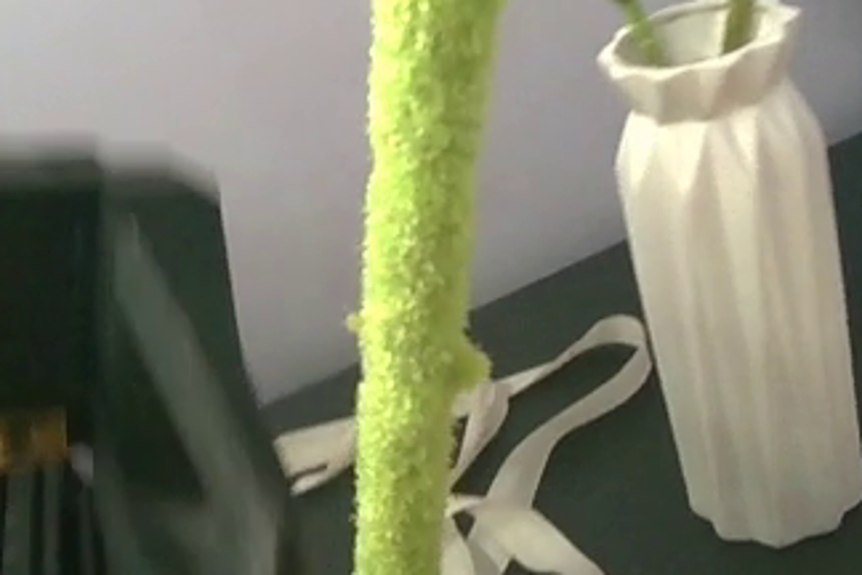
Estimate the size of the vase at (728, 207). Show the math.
True span ≈ 24.5 cm
Edge pixels: (698, 3), (778, 545)
Span in the image = √((778 − 698)² + (545 − 3)²) = 548 px
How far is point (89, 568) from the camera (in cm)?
65.1
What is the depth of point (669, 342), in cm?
44.5
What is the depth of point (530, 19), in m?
0.718
